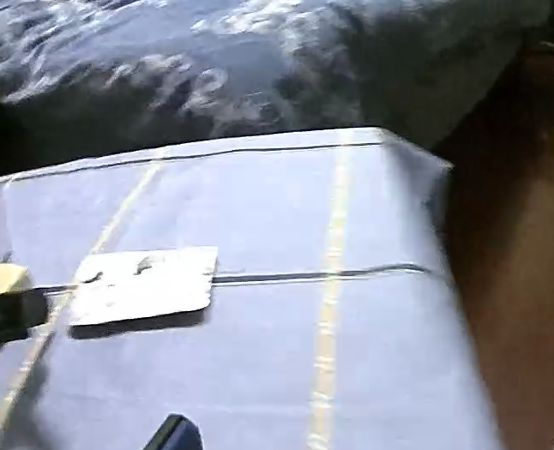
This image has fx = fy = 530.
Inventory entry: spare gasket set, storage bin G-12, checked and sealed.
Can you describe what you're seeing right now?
A flat, pale rectangular object with dark marks lies on a striped cloth, with a yellow and black item at the left edge and dark patterned fabric behind.

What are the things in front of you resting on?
A striped cloth-covered surface

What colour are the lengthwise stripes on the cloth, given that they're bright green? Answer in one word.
Yellow

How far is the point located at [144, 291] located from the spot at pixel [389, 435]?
0.151 metres

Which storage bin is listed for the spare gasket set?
Bin G-12

